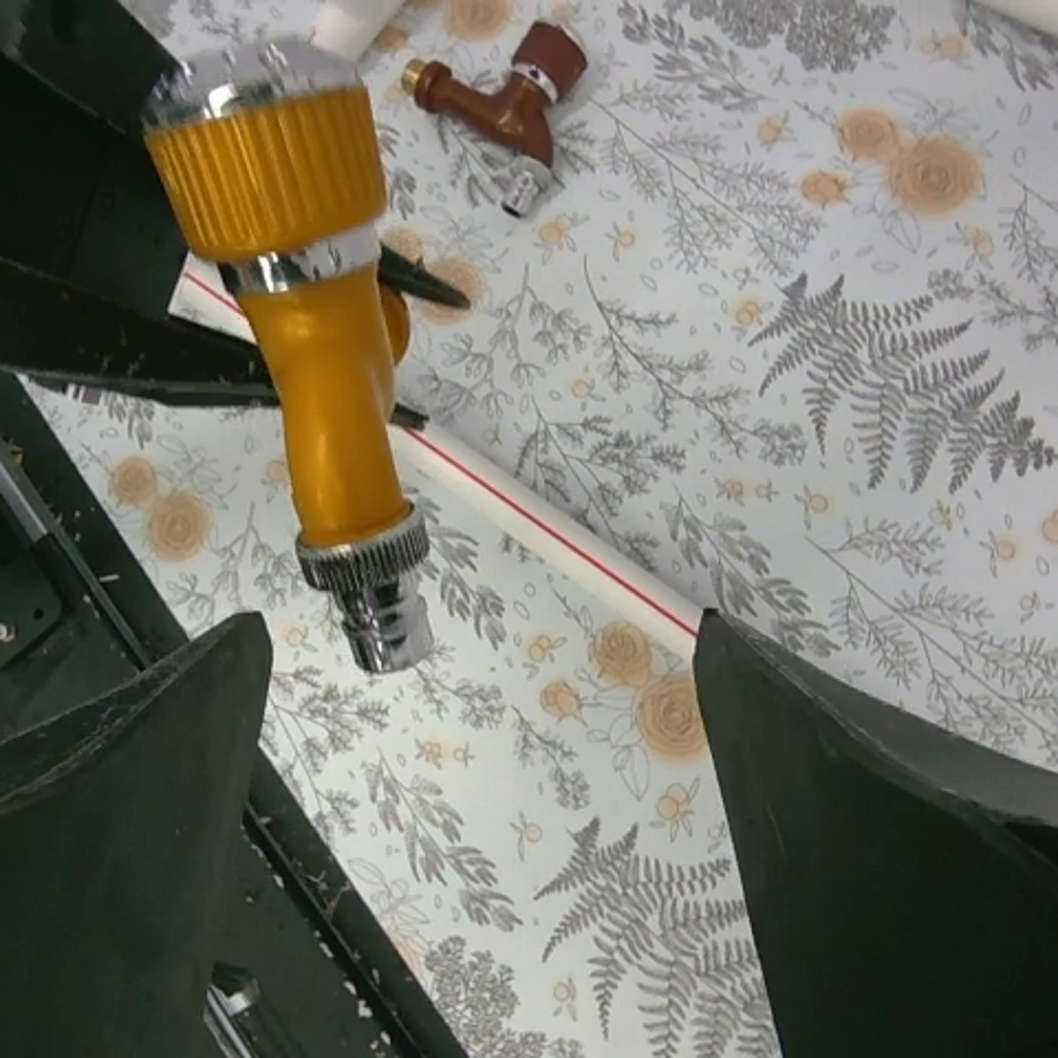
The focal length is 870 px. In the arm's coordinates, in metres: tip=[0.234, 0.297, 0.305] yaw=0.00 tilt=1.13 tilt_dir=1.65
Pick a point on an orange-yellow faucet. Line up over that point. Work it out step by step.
Orange-yellow faucet: at (263, 142)
Spot straight below the gripper: (581, 701)
Gap right in the image ≈ -0.028 m
Gap up in the image ≈ 0.073 m
Image right, in the arm's axes = (cos(yaw), sin(yaw)) = (cos(0.00), sin(0.00)) = (1.000, 0.000)
Image up, in the arm's axes = (-sin(yaw), cos(yaw)) = (0.000, 1.000)
Move = gap right × image right + gap up × image up = -0.028 × (1.000, 0.000) + 0.073 × (0.000, 1.000) = (-0.028, 0.073) m
New position = tip + move = (0.234, 0.297) + (-0.028, 0.073) = (0.206, 0.370) m
Length of the move = √((-0.028)² + 0.073²) = 0.078 m
Lined up already (within 0.02 m)? 0.078 ≥ 0.02, so no
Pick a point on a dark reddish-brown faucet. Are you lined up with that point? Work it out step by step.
Dark reddish-brown faucet: at (547, 65)
Spot straight below the gripper: (581, 701)
Gap right in the image ≈ -0.005 m
Gap up in the image ≈ 0.337 m
Image right, in the arm's axes = (cos(yaw), sin(yaw)) = (cos(0.00), sin(0.00)) = (1.000, 0.000)
Image up, in the arm's axes = (-sin(yaw), cos(yaw)) = (0.000, 1.000)
Move = gap right × image right + gap up × image up = -0.005 × (1.000, 0.000) + 0.337 × (0.000, 1.000) = (-0.005, 0.337) m
New position = tip + move = (0.234, 0.297) + (-0.005, 0.337) = (0.229, 0.634) m
Length of the move = √((-0.005)² + 0.337²) = 0.337 m
Lined up (within 0.02 m)? 0.337 ≥ 0.02, so no
